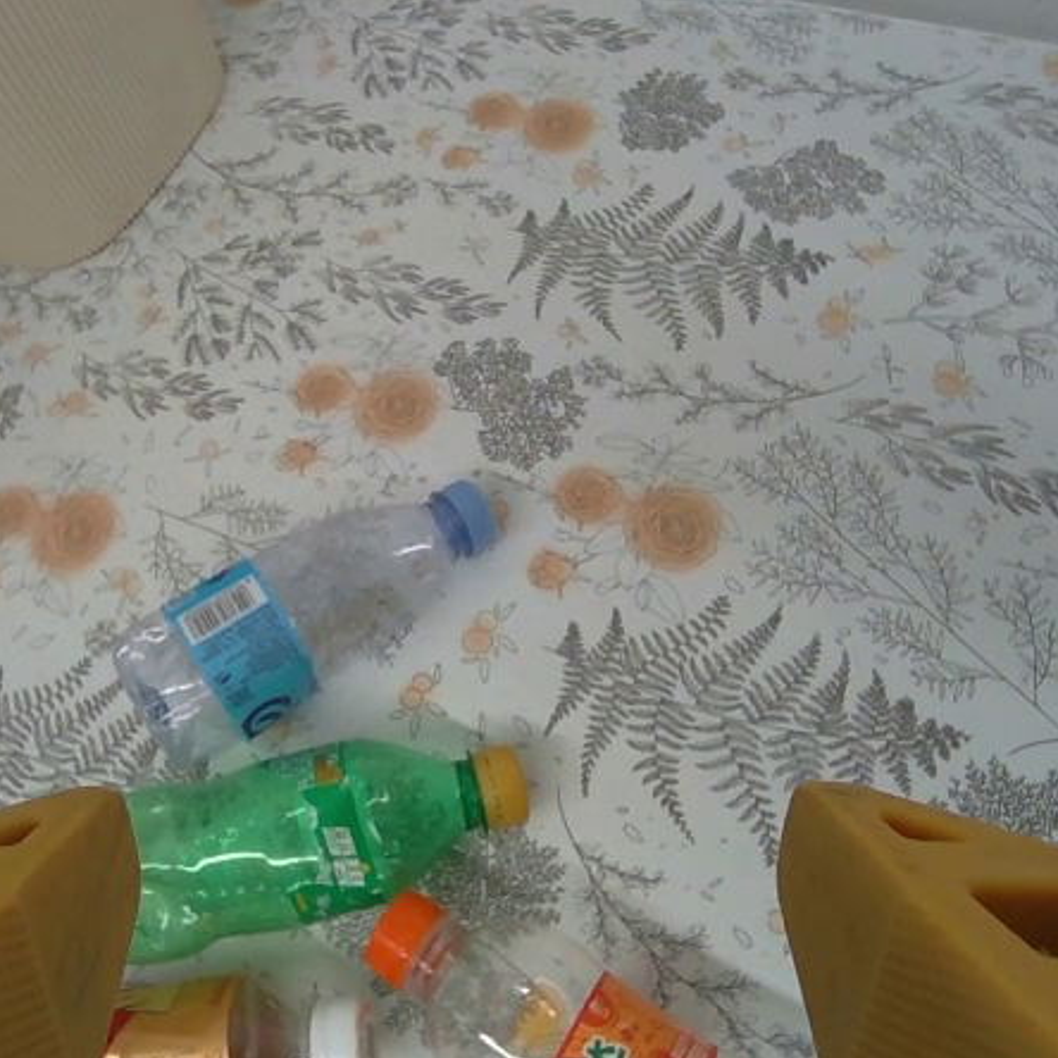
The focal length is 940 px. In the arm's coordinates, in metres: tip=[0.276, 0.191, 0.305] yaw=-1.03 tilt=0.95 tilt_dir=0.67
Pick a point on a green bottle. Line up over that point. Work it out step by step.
Green bottle: at (296, 839)
Going straight down, the gripper lands at: (605, 940)
Error right in the picture ~ -0.102 m
Error up in the picture ~ 0.031 m
Picture right, in the arm's axes = (cos(yaw), sin(yaw)) = (cos(-1.03), sin(-1.03)) = (0.515, -0.857)
Picture up, in the arm's axes = (-sin(yaw), cos(yaw)) = (0.857, 0.515)
Move = error right * picture right + error up * picture up = -0.102 * (0.515, -0.857) + 0.031 * (0.857, 0.515) = (-0.026, 0.103) m
Target = tip + move = (0.276, 0.191) + (-0.026, 0.103) = (0.250, 0.294) m
Distance to move = sqrt((-0.026)**2 + 0.103**2) = 0.106 m
Already lined up (within 0.02 m)? 0.106 >= 0.02, so no
